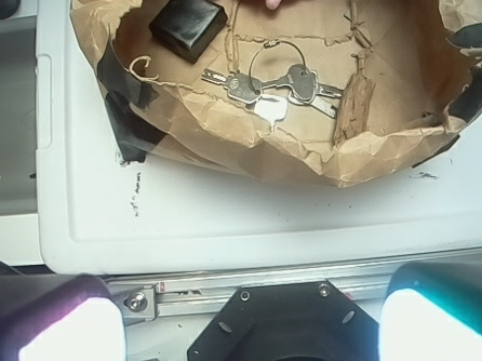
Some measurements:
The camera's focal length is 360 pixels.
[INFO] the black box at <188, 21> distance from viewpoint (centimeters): 27.6
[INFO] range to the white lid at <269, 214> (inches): 11.2
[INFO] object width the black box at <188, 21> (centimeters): 4.6
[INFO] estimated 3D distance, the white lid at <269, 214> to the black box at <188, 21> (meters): 0.165
